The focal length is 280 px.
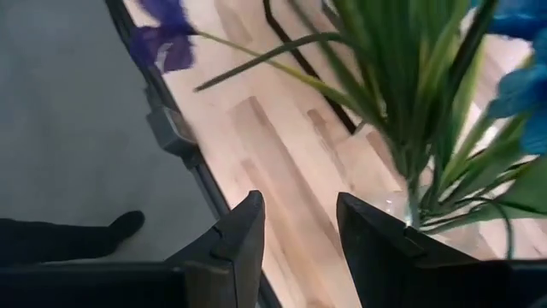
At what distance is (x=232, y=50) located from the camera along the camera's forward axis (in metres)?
0.386

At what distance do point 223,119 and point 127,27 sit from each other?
8.45 inches

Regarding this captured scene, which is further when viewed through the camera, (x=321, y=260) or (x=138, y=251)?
(x=138, y=251)

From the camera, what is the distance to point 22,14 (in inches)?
58.86

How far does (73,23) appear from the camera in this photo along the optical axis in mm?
1450

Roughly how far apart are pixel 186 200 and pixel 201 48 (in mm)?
911

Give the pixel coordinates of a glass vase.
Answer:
(395,204)

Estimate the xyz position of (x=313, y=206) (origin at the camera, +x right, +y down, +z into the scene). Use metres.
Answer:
(0.041, 0.062, 0.326)

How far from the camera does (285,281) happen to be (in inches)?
12.23

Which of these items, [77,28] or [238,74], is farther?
[77,28]

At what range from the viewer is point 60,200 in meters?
1.230

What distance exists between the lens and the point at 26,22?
1481mm

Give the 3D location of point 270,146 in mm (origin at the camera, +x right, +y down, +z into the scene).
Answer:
(-10, -9, 348)

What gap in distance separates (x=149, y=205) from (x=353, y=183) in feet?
3.602

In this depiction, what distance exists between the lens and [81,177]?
1245 millimetres

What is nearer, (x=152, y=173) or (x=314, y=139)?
(x=314, y=139)

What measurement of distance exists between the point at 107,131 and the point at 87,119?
0.420 feet

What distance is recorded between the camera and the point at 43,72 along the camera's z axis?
4.570ft
